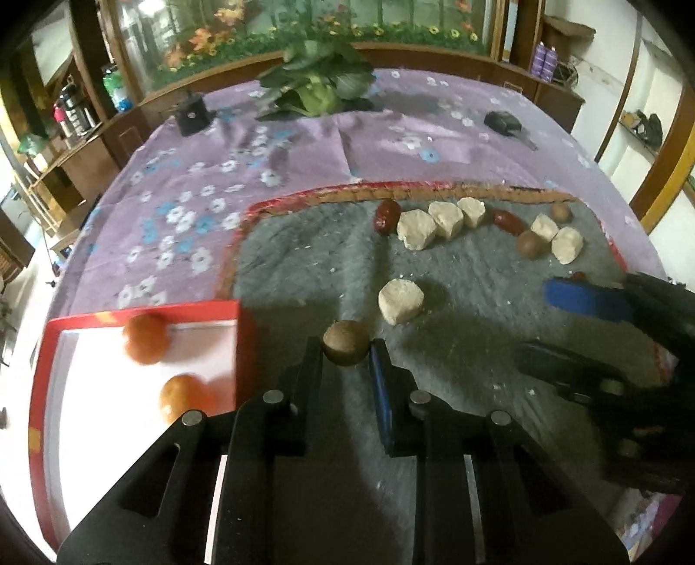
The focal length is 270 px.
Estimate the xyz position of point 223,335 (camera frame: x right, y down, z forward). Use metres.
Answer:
(-0.078, 0.033, 0.159)

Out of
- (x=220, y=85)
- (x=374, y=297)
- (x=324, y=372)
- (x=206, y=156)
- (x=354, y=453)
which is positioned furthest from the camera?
(x=220, y=85)

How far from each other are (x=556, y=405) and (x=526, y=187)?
0.740 feet

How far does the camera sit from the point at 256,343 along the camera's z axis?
0.507ft

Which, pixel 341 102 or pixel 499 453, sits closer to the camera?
pixel 499 453

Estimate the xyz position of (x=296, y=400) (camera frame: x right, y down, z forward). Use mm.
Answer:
(-15, 37, 78)

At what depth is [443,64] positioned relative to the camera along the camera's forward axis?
897mm

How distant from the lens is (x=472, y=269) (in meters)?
0.182

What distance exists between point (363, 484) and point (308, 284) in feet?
0.428

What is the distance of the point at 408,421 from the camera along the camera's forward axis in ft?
0.236

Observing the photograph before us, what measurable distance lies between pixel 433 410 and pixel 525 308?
0.468ft

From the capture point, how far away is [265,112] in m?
0.318

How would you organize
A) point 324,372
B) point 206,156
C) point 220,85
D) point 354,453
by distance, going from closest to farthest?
point 354,453 < point 324,372 < point 206,156 < point 220,85

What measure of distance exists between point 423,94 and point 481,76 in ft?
3.491

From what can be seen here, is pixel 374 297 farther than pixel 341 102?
No

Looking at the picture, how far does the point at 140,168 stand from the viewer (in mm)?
309

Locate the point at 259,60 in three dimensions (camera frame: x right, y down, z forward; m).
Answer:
(-0.362, -0.960, 0.807)

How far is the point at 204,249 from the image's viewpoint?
211 millimetres

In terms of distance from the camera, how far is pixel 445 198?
0.707 ft

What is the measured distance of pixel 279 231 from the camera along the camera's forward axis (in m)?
0.202

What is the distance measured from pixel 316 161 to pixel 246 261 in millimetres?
142

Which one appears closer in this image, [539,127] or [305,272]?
[305,272]

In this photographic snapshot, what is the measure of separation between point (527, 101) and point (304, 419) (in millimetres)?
722
